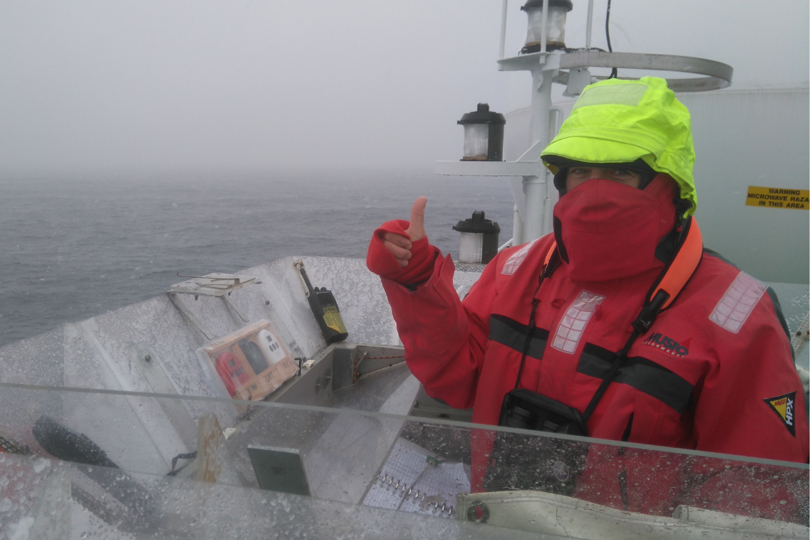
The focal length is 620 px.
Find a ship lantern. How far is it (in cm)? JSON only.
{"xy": [482, 134], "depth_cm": 306.9}
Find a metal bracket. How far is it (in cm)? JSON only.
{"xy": [631, 62], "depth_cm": 258.8}
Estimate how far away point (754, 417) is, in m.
1.291
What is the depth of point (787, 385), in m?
1.296
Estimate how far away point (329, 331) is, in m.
2.969
